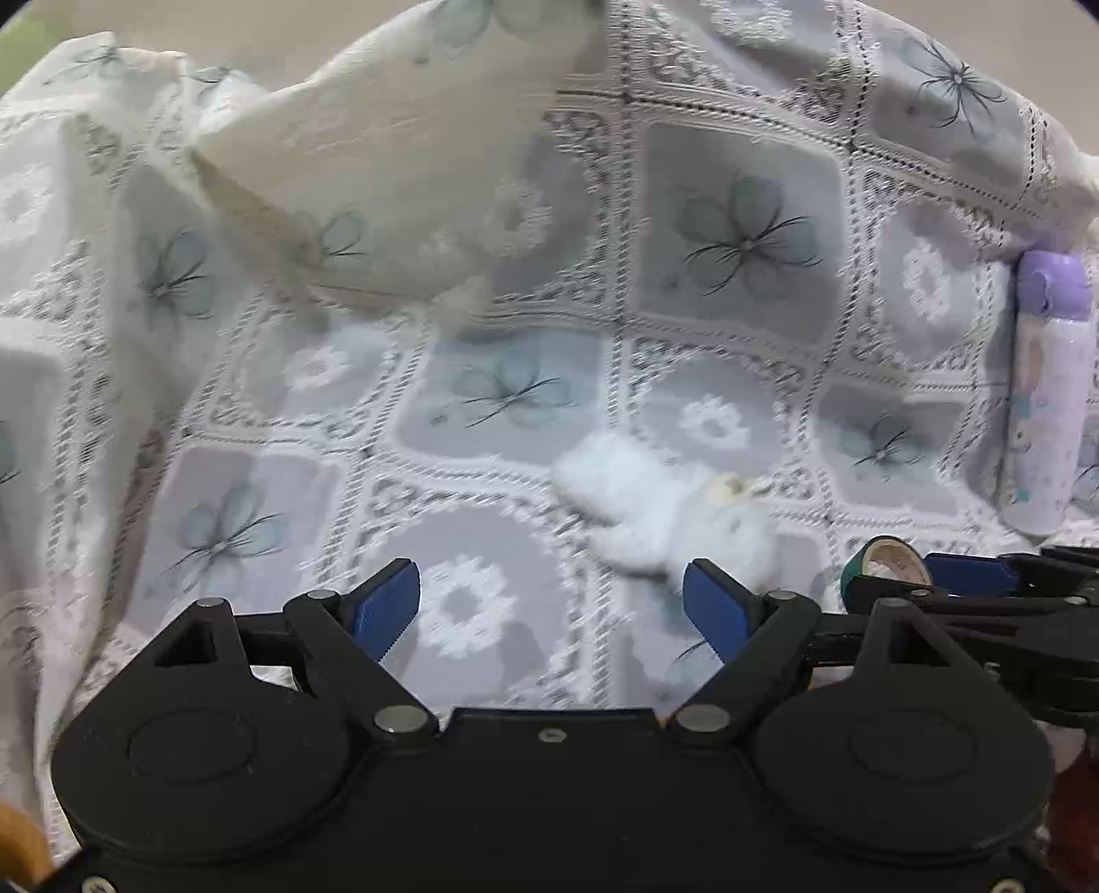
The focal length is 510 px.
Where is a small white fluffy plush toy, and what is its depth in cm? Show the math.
Pixel: (665, 516)
Edges: (646, 573), (686, 466)
Apparent span = sqrt((686 - 646)^2 + (573 - 466)^2) = 114 px
Physical span: about 4.8 cm
Distance from the camera = focal length * physical span / apparent span = 510 * 4.8 / 114 = 21.5 cm
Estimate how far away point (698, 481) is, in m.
0.207
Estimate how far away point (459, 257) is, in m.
0.270
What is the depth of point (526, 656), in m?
0.191
